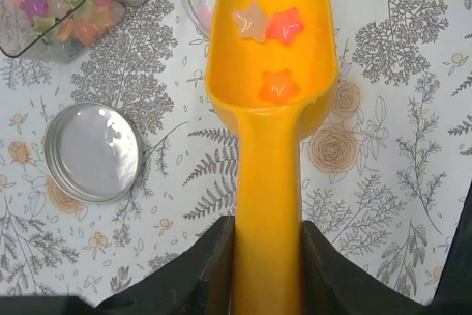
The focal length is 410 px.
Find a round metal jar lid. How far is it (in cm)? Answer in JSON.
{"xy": [93, 152], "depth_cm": 35.3}
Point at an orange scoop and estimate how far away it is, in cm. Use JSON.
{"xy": [272, 131], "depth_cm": 15.1}
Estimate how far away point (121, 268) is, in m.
0.37
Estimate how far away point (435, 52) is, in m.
0.31
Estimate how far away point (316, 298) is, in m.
0.08
